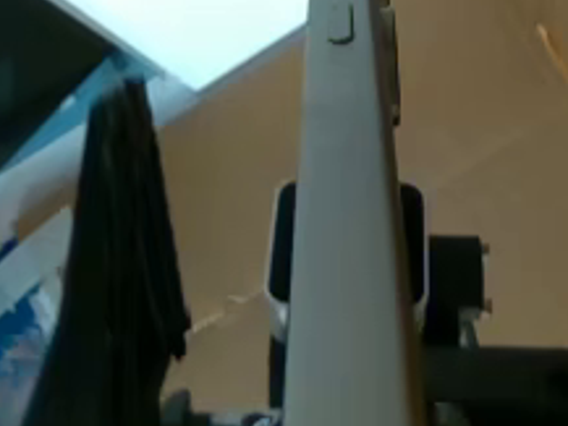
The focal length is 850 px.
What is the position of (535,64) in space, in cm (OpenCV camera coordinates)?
(25.3, -15.0, 83.1)

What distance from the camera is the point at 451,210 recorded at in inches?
32.88

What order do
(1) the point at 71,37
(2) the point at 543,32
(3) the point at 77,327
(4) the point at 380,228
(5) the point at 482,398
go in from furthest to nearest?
(2) the point at 543,32 → (1) the point at 71,37 → (5) the point at 482,398 → (3) the point at 77,327 → (4) the point at 380,228

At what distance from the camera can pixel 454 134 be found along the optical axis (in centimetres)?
84.2

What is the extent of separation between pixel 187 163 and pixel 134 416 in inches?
29.20

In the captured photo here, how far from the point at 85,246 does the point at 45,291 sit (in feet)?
2.647

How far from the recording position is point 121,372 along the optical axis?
13.8 centimetres

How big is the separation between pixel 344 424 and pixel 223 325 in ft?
2.622

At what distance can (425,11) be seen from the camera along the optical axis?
0.870 metres

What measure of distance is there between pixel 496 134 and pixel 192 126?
30.8 centimetres

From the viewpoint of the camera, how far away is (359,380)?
0.070 m

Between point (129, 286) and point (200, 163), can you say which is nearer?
point (129, 286)

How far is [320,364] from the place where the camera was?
0.233 ft

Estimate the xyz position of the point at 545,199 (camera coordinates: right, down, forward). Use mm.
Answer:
(255, -13, 810)

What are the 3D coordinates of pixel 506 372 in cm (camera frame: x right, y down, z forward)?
(4.9, 3.5, 18.6)

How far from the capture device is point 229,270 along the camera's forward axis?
0.863 metres

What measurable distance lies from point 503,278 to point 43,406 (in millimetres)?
728

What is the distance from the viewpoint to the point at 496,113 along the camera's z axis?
83.3 cm

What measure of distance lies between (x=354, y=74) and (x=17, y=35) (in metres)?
0.692

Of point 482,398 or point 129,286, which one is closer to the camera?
point 129,286

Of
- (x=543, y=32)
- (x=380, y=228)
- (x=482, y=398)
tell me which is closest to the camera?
(x=380, y=228)

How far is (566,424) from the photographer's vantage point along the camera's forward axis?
0.564 feet

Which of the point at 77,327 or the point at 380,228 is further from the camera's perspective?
the point at 77,327
